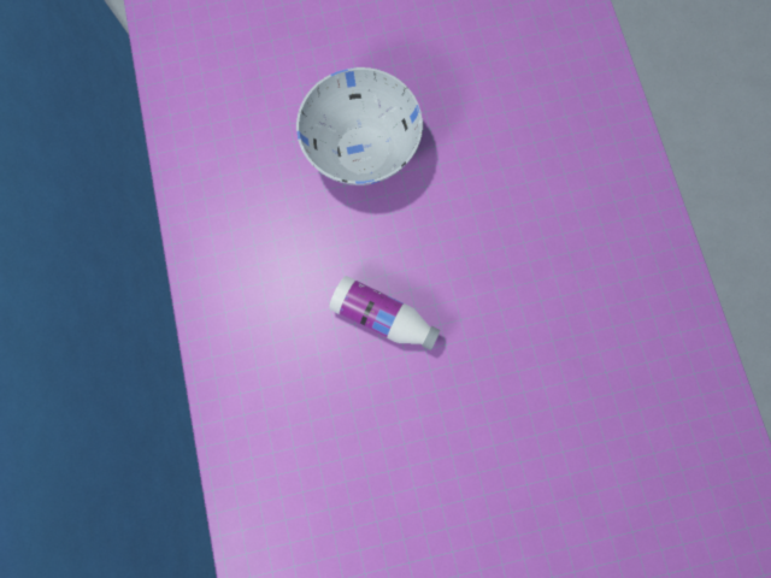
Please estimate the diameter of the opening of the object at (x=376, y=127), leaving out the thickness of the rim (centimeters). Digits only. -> 16
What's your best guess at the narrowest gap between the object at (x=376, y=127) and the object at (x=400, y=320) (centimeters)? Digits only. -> 12
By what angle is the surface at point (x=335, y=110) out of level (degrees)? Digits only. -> 57
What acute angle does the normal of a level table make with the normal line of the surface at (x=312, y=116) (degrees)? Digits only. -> 65
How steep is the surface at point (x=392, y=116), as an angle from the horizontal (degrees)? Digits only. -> 56
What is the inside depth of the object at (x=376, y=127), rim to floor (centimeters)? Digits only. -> 8
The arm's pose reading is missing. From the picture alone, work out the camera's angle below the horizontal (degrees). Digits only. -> 78
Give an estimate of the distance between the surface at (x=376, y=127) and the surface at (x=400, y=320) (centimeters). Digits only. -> 30
